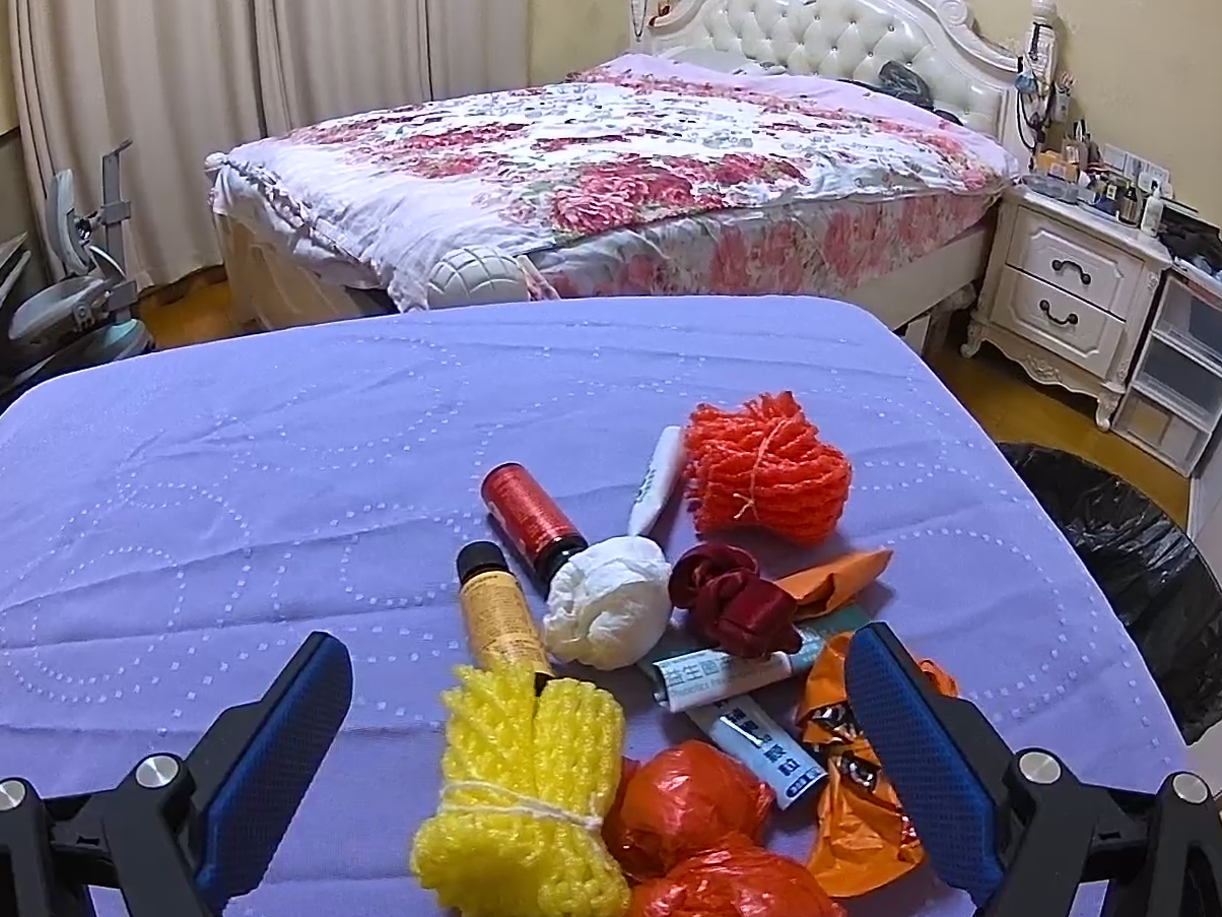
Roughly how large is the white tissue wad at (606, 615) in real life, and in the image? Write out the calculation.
Actual span ≈ 4.4 cm
Opposite edges: (596, 667), (624, 536)
Apparent span = sqrt((624 - 596)^2 + (667 - 536)^2) = 134 px
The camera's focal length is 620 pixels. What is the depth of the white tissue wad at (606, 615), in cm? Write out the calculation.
Distance from the camera = focal length * actual span / apparent span = 620 * 4.4 / 134 = 20.4 cm
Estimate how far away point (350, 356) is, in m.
0.390
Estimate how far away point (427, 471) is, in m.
0.295
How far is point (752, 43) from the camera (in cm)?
200.1
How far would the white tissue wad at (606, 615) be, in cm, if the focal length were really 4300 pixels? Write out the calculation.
Distance from the camera = focal length * actual span / apparent span = 4300 * 4.4 / 134 = 141.2 cm
